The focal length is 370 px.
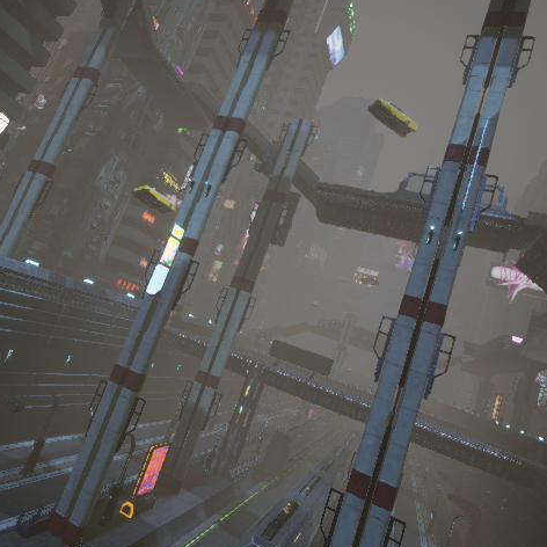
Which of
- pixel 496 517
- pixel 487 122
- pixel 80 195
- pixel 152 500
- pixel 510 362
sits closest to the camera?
pixel 487 122

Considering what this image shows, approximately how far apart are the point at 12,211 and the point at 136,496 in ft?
78.2

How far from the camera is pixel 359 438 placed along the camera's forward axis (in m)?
61.2

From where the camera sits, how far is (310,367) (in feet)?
141

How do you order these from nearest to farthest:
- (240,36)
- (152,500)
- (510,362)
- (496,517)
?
(152,500) → (496,517) → (510,362) → (240,36)

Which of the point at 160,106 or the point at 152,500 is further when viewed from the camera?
the point at 160,106

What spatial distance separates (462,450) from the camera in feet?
105

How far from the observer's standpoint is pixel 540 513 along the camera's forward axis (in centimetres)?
2674

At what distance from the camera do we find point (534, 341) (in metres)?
44.5

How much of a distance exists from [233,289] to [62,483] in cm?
1957

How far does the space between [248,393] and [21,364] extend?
2019 cm

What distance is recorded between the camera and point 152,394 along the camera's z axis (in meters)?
45.9

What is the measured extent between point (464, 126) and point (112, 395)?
2590cm

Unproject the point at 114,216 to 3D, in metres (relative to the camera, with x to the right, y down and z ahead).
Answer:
(-21.01, -7.52, 50.08)

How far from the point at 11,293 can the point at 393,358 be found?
26.8m

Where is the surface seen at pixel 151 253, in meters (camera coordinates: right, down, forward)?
(-17.56, -2.85, 54.23)

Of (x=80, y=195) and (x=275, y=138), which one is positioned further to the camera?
(x=275, y=138)

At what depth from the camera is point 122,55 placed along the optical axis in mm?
41112

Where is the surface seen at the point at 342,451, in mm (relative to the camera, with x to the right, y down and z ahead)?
(8306, 21383, 43627)

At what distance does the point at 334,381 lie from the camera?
6481 centimetres

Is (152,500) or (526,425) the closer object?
(152,500)

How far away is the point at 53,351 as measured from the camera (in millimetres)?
32156

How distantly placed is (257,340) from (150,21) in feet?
182
